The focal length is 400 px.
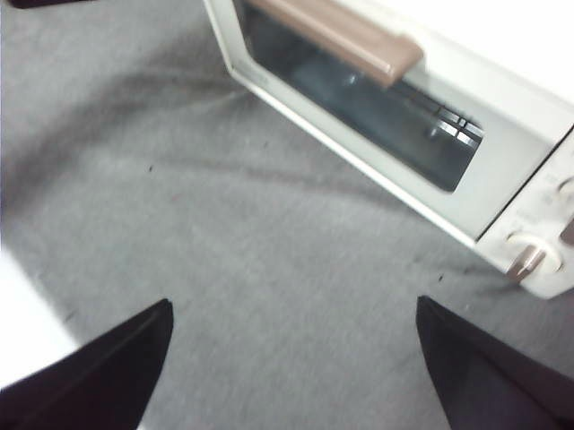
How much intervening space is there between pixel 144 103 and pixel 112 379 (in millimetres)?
443

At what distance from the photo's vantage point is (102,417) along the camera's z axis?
0.09 meters

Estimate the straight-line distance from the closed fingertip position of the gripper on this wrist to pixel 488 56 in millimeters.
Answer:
155

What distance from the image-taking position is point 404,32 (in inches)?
8.57

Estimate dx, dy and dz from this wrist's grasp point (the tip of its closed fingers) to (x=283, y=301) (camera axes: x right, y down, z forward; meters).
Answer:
(-0.010, 0.049, 0.237)

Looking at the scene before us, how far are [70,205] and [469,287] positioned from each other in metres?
0.40

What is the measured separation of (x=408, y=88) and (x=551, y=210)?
0.360ft

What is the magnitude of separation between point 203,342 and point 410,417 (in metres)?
0.18

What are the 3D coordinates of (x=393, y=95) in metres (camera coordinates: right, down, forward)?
(0.067, -0.080, 0.273)

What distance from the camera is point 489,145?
23.6 centimetres

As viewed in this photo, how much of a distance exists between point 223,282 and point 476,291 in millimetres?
222

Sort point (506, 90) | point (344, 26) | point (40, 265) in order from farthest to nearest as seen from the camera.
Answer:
point (40, 265) → point (344, 26) → point (506, 90)

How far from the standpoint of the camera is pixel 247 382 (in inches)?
13.18

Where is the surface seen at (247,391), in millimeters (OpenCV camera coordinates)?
(-38, 146, 332)

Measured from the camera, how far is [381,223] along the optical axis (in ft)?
1.25

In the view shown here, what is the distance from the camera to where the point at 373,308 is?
0.35m

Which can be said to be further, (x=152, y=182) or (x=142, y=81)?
(x=142, y=81)

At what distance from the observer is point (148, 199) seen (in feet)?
1.38

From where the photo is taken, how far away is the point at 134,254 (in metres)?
0.40

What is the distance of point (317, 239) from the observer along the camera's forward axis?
382mm

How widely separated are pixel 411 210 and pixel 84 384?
343 millimetres

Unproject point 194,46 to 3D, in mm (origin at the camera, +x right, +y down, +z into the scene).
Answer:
(-125, -210, 507)

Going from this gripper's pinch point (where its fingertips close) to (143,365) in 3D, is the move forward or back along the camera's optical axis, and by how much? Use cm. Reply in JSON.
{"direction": "back", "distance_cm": 2.1}

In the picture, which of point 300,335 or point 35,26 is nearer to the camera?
point 300,335

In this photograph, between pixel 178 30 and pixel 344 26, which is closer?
pixel 344 26

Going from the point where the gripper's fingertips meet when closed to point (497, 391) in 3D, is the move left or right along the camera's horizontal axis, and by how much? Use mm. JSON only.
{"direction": "right", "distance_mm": 40}

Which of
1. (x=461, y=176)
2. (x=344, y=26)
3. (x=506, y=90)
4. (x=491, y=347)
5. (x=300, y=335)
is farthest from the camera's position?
(x=300, y=335)
